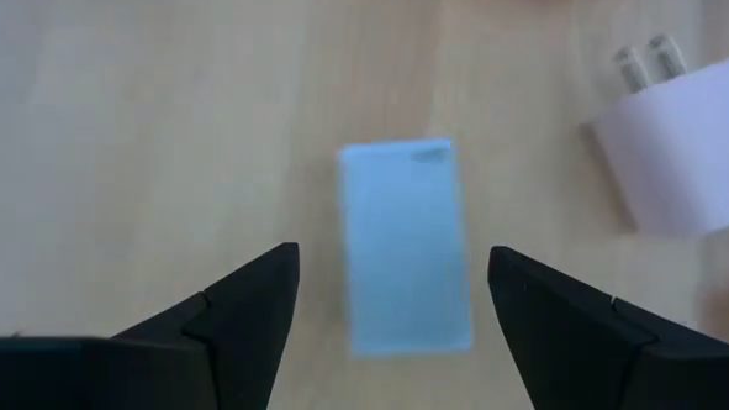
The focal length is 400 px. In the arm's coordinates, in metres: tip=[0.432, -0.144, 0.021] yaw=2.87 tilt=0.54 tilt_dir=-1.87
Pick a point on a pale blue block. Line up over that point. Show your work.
Pale blue block: pixel (406, 243)
Where the gripper would land: (389, 261)
Gap right in the picture ≈ 0.006 m
Gap up in the picture ≈ 0.006 m
Picture right, in the arm's axes = (cos(yaw), sin(yaw)) = (cos(2.87), sin(2.87)) = (-0.963, 0.268)
Picture up, in the arm's axes = (-sin(yaw), cos(yaw)) = (-0.268, -0.963)
Move = gap right · picture right + gap up · picture up = 0.006 · (-0.963, 0.268) + 0.006 · (-0.268, -0.963) = (-0.007, -0.004) m
New position = tip + move = (0.432, -0.144) + (-0.007, -0.004) = (0.425, -0.148) m
Distance to move = √((-0.007)² + (-0.004)²) = 0.008 m
Already lined up (within 0.02 m)? 0.008 < 0.02, so yes
